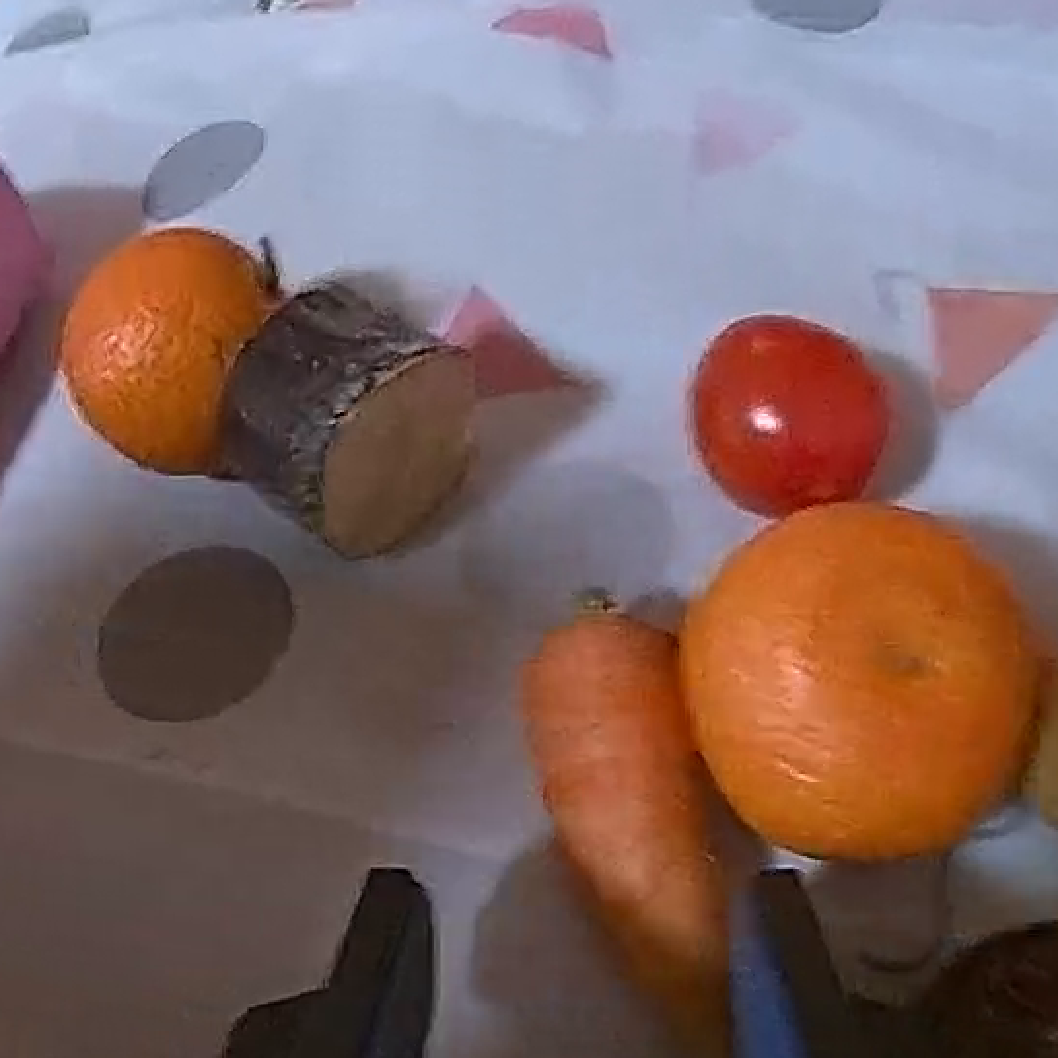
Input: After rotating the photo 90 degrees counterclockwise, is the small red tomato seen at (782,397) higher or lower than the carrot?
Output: higher
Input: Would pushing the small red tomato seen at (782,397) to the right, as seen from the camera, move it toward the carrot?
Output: no
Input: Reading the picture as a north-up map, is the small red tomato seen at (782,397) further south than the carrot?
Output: no
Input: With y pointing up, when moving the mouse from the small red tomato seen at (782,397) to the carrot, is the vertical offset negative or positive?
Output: negative
